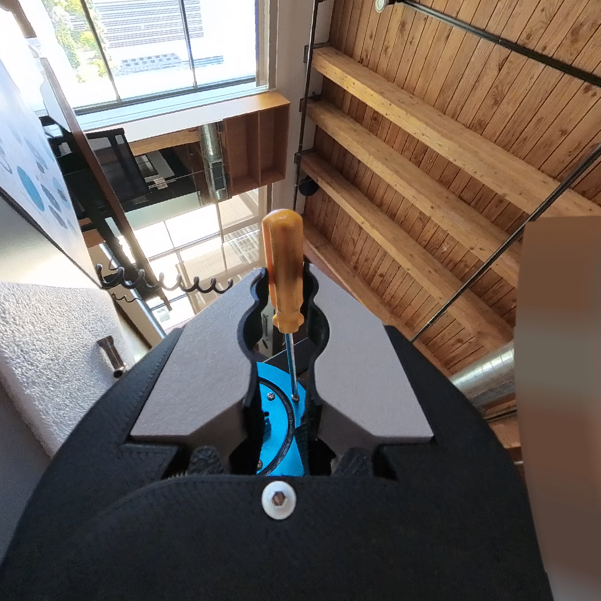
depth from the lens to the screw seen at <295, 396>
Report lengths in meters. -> 0.23
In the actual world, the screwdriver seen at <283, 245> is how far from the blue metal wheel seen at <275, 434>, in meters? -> 0.14
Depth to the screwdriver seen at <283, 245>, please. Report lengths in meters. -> 0.13
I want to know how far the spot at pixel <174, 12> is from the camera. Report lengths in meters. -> 2.53
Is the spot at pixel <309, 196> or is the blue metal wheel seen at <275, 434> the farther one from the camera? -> spot at pixel <309, 196>
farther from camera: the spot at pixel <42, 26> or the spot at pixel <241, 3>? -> spot at pixel <241, 3>
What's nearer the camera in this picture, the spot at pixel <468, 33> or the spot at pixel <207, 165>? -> spot at pixel <468, 33>
